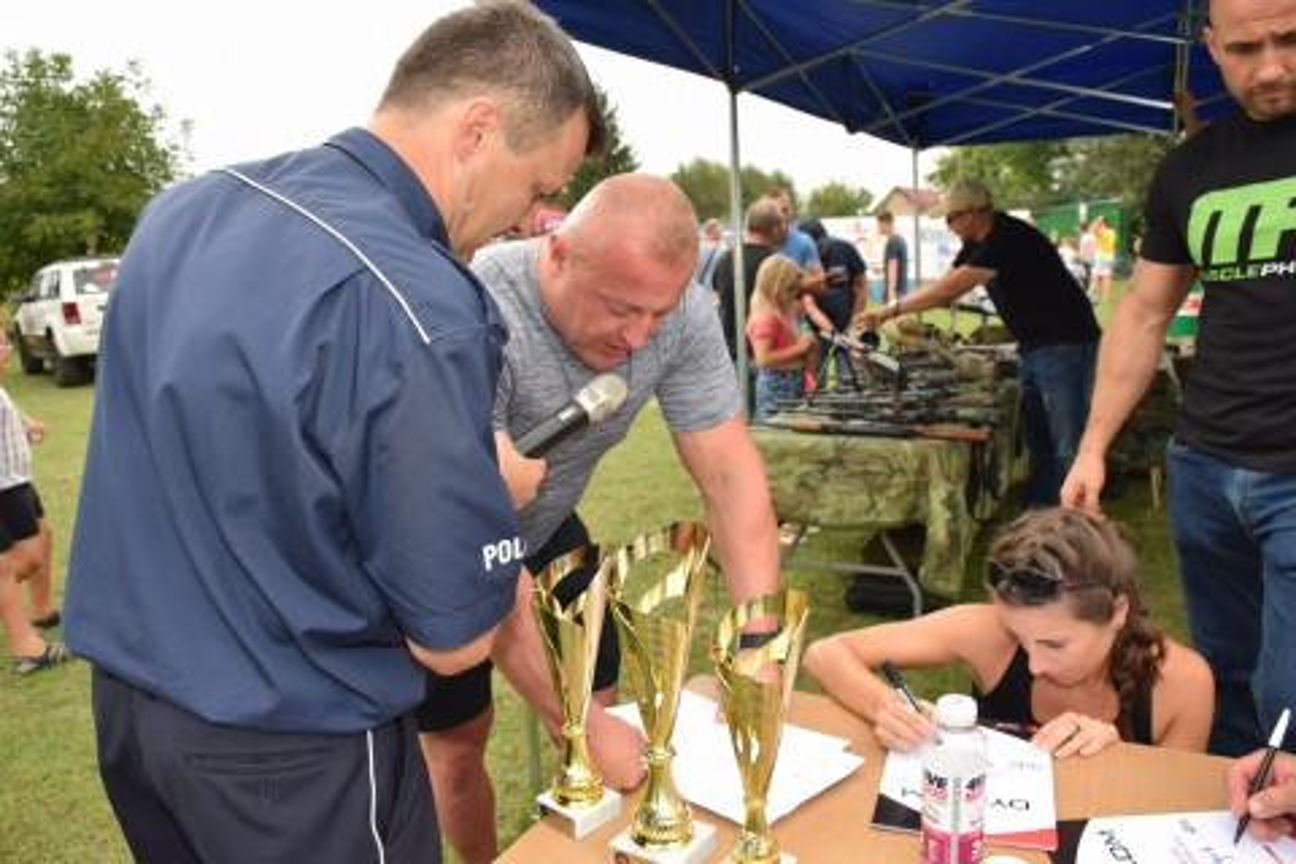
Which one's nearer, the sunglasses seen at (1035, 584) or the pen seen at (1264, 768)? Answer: the pen
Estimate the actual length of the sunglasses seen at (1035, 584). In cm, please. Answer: 15.8 cm
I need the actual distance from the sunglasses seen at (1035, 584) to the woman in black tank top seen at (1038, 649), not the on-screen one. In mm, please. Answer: 83 mm
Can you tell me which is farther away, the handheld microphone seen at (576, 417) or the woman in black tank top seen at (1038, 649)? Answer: the woman in black tank top
